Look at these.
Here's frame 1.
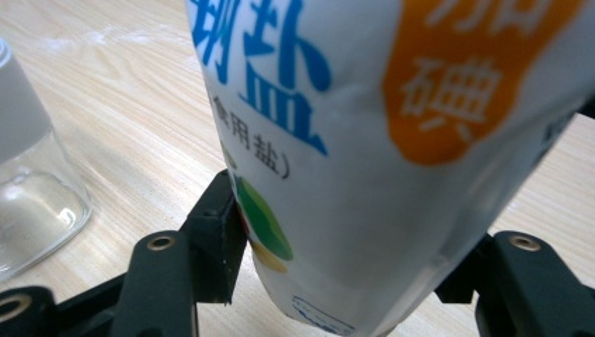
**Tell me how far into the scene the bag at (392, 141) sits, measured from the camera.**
The bag at (392, 141) sits about 40 mm away.

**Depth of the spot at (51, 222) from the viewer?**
I'd estimate 180 mm.

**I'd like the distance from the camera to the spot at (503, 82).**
It's 36 mm away.

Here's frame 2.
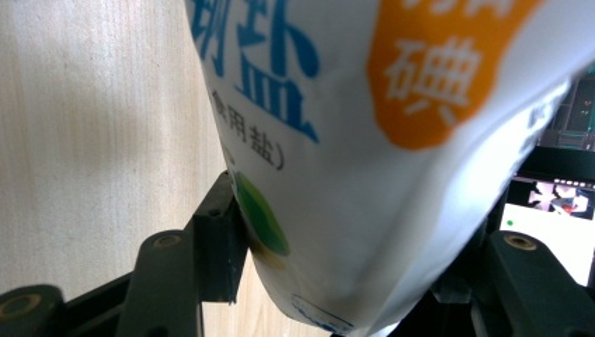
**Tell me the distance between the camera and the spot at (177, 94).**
It's about 168 mm away.

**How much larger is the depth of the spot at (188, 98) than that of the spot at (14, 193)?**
58 mm more distance.

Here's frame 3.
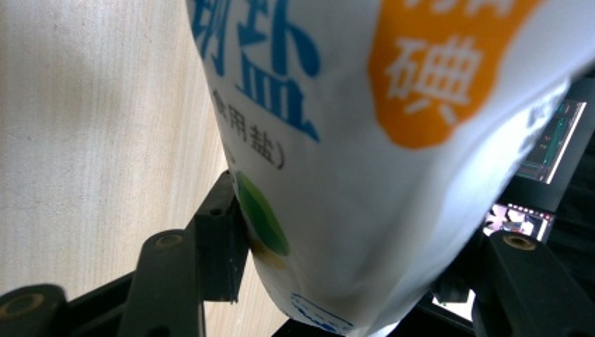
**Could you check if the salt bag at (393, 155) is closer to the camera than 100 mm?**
Yes.

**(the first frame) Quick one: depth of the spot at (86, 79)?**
It's 284 mm away.

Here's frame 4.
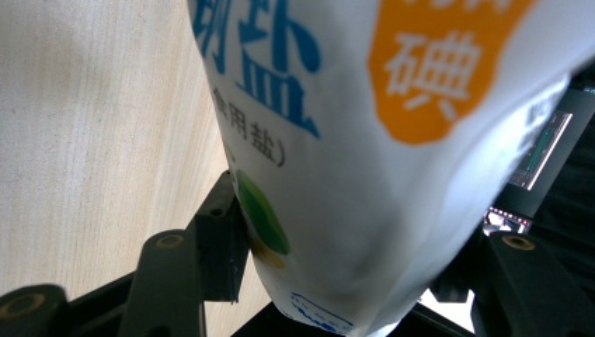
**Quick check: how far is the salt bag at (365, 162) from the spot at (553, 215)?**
roughly 3055 mm

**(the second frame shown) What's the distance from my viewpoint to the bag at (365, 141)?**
I'd say 43 mm.

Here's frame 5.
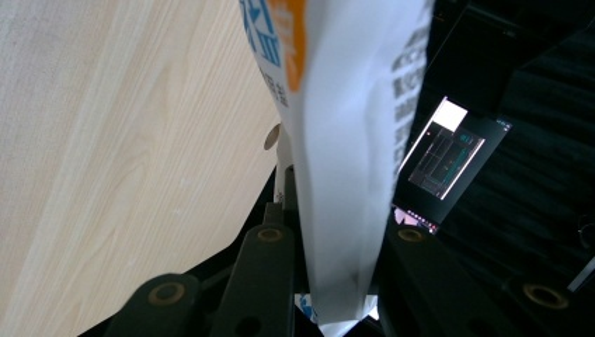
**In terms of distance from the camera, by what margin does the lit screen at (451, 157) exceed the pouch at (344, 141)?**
Estimated 1778 mm.

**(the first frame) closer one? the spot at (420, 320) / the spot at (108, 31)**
The spot at (420, 320), I think.

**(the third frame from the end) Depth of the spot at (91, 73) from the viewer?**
It's about 138 mm away.

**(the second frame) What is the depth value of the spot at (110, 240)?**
The camera is 151 mm from the spot at (110, 240).

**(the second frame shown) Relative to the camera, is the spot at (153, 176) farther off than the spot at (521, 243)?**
Yes.

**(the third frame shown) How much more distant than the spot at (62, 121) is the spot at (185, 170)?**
The spot at (185, 170) is 69 mm farther back.

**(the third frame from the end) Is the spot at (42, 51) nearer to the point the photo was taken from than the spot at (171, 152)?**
Yes.

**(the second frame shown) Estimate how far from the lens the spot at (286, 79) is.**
Somewhere near 42 mm.

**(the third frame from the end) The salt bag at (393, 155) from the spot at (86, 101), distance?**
It's about 149 mm.

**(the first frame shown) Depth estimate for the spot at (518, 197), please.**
Estimated at 263 mm.

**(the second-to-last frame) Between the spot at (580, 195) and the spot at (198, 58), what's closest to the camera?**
the spot at (198, 58)

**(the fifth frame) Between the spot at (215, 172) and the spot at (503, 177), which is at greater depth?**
The spot at (503, 177) is the farther one.

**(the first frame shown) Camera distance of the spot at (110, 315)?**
Somewhere near 62 mm.

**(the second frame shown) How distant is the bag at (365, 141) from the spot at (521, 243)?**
roughly 53 mm

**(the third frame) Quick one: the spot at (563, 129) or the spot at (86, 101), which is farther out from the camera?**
Looks like the spot at (563, 129).

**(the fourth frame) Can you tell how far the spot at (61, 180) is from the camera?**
Estimated at 148 mm.

